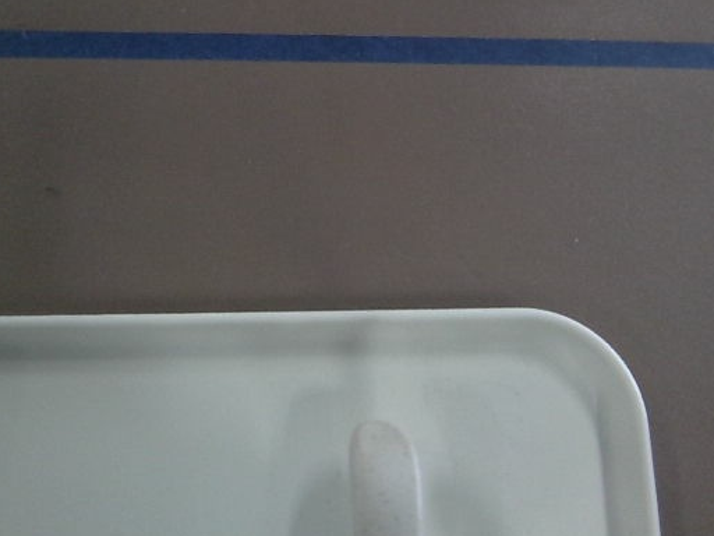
The distance between the lens and pixel [518, 13] is nine inches.
Pixel [294, 239] is at a depth of eight inches.
Relative to the camera, pixel [410, 119] sits at a depth of eight inches.
Measured from the camera, pixel [282, 420] is seven inches away.
